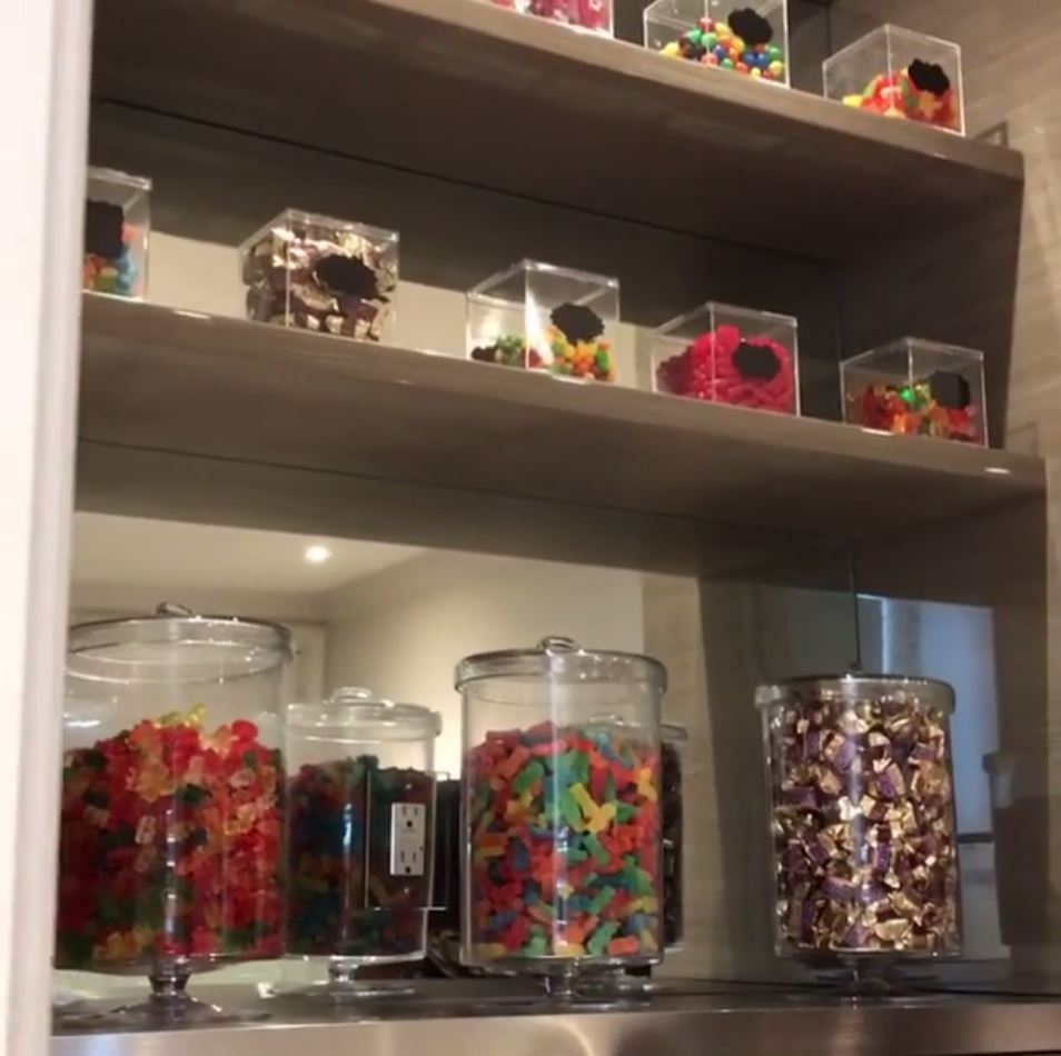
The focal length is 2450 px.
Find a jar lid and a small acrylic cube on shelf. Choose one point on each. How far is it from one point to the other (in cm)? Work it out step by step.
Jar lid: pixel (165, 636), depth ≈ 187.3 cm
Small acrylic cube on shelf: pixel (321, 275), depth ≈ 194.8 cm
Offset in the image plane ≈ 30.6 cm
Depth offset = 194.8 − 187.3 = 7.5 cm
Straight-line distance = √(offset in the image plane² + depth offset²) = √(30.6² + 7.5²) = 31.5 cm
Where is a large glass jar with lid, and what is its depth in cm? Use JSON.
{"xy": [171, 799], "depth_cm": 180.7}
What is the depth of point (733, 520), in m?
2.42
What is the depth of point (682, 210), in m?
2.41
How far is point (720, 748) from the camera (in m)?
2.40
